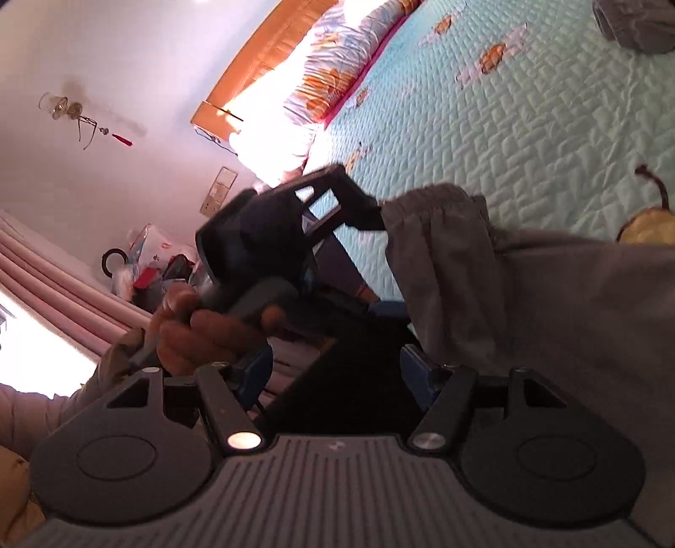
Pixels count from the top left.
> Does the spot at <329, 453> lie beyond 10 centimetres of the camera? Answer yes or no.
no
> Measure how much further back the spot at <129, 57> is relative to the spot at <496, 126>. Report lengths in centimeters. Leave out the unit.
74.7
> Estimate depth: the trousers at <549, 304>. Report lengths in centimeters. Leave out the unit.
14.6
> What distance separates the spot at <426, 332> from the camera, in centimeters? Leave out the unit.
16.6
